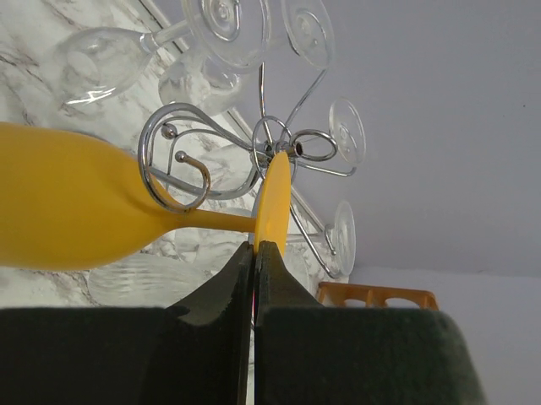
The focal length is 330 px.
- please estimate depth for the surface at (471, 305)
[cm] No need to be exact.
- The depth is 95 centimetres.
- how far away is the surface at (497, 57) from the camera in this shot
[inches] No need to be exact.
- Maybe 18 inches.
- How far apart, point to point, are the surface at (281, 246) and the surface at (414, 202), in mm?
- Approximately 703 millimetres.
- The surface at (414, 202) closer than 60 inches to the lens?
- Yes
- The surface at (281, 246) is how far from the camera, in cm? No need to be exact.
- 18 centimetres.
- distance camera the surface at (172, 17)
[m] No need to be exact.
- Looks like 0.56 metres.
